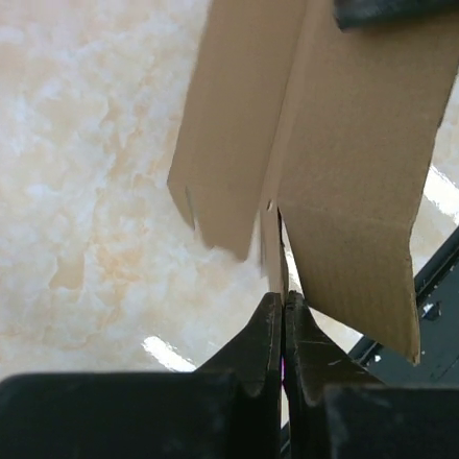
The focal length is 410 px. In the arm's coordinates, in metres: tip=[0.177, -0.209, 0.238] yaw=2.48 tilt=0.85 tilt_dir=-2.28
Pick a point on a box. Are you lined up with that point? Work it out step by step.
Box: pixel (311, 120)
Spot straight below the gripper: (276, 266)
Offset right in the picture ≈ 0.007 m
Offset up in the picture ≈ 0.058 m
Picture right, in the arm's axes = (cos(yaw), sin(yaw)) = (cos(2.48), sin(2.48)) = (-0.789, 0.614)
Picture up, in the arm's axes = (-sin(yaw), cos(yaw)) = (-0.614, -0.789)
Move = offset right × picture right + offset up × picture up = 0.007 × (-0.789, 0.614) + 0.058 × (-0.614, -0.789) = (-0.041, -0.041) m
Goal = tip + move = (0.177, -0.209) + (-0.041, -0.041) = (0.136, -0.250) m
Distance to move = √((-0.041)² + (-0.041)²) = 0.058 m
Lined up (within 0.02 m)? 0.058 ≥ 0.02, so no
